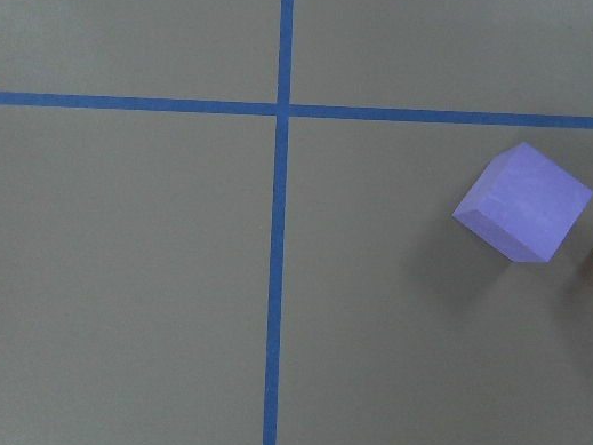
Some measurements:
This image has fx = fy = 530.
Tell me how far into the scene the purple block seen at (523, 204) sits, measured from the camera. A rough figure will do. 14 in.
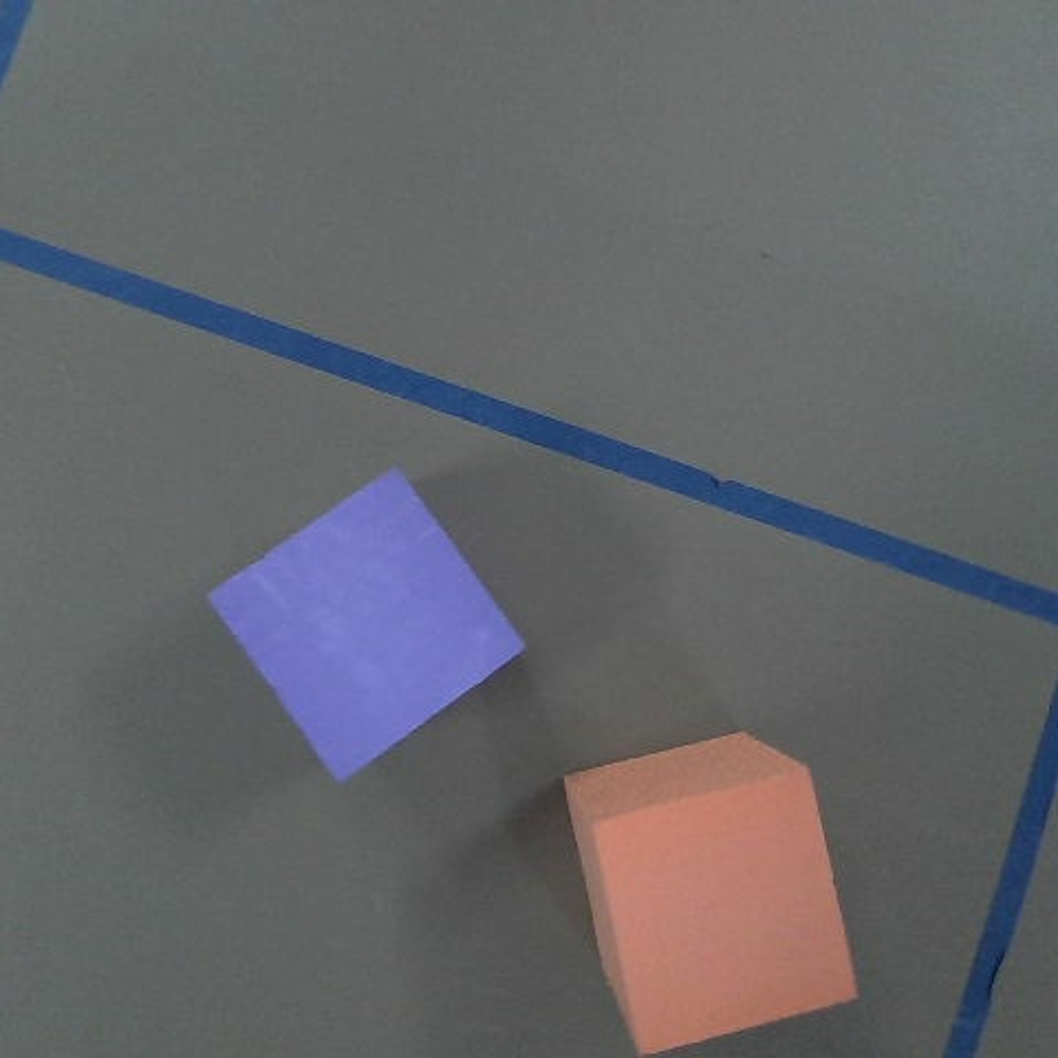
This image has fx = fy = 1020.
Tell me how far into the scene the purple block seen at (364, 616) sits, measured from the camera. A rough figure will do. 11 in.
